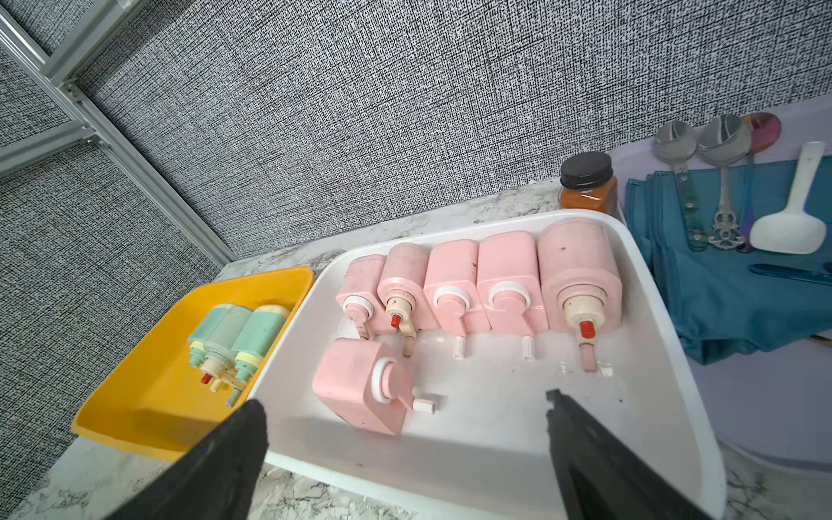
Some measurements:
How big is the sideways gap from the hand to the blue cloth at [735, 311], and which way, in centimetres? Right 23.3 centimetres
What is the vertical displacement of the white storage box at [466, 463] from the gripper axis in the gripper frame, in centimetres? Down 16.6 centimetres
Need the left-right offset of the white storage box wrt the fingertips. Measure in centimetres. Right 5.0 centimetres
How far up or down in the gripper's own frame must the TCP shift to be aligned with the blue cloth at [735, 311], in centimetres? Down 3.9 centimetres
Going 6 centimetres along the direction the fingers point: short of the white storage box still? Yes
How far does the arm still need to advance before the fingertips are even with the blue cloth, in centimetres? 10.7 centimetres
